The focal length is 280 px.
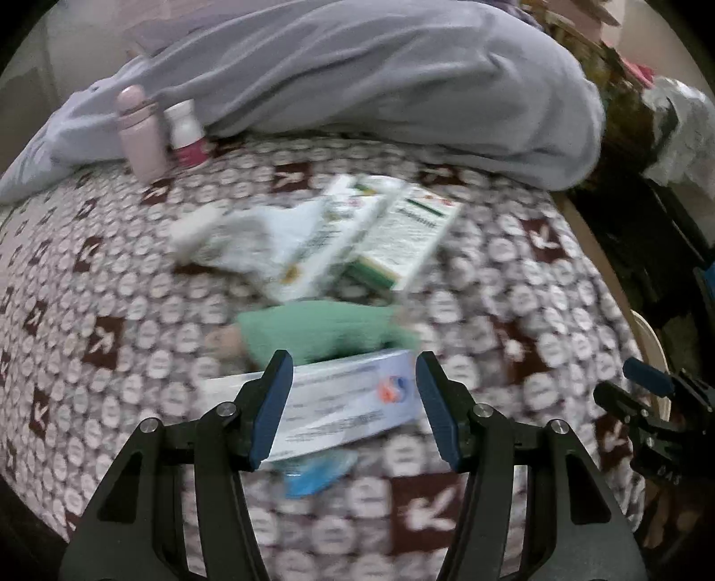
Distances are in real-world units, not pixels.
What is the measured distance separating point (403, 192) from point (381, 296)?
96 millimetres

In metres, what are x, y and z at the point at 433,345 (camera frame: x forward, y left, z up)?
(0.197, -0.059, -0.040)

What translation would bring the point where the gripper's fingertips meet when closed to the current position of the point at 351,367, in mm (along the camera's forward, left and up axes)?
(14, 1, -6)

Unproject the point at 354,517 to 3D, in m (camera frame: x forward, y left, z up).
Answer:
(0.127, -0.001, -0.139)

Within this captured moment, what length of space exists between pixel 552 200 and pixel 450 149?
0.149 meters

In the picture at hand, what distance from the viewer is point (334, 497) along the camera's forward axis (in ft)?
0.448

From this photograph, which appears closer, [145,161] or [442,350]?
[442,350]

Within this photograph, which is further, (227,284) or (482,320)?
(227,284)

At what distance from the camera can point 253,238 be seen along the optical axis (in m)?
0.189

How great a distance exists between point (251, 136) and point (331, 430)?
40.9 cm

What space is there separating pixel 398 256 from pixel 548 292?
0.496 ft

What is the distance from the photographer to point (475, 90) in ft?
0.655

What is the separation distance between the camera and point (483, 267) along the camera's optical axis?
0.233 meters

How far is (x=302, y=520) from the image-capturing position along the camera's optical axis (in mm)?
125

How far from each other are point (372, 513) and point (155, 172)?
1.601 ft

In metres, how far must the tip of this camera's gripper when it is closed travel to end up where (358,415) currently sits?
0.037

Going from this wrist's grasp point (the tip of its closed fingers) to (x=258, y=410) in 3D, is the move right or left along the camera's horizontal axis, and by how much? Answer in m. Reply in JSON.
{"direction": "left", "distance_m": 0.030}

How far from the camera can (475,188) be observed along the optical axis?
278 millimetres

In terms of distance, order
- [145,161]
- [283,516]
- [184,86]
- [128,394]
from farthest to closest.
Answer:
1. [145,161]
2. [184,86]
3. [128,394]
4. [283,516]

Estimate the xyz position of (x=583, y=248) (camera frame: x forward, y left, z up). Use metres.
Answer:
(0.253, -0.288, 0.054)

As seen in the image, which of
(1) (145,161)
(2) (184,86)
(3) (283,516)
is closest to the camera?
(3) (283,516)

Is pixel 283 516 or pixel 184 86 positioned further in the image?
pixel 184 86

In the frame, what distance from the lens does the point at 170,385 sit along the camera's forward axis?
6.88 inches

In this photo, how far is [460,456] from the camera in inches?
2.46

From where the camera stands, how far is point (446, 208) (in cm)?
21.7

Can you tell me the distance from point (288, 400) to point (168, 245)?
24.1cm

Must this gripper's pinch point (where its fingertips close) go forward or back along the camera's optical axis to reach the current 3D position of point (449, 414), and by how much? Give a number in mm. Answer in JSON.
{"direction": "back", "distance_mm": 54}
